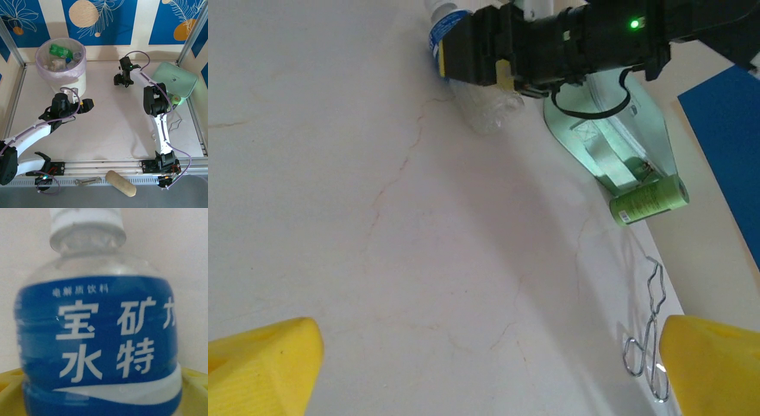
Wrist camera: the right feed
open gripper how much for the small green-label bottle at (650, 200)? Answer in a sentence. The physical width of the small green-label bottle at (650, 200) comes out to 1.9 in.
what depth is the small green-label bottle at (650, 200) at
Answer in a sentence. In this image, the depth of the small green-label bottle at (650, 200) is roughly 20.2 in.
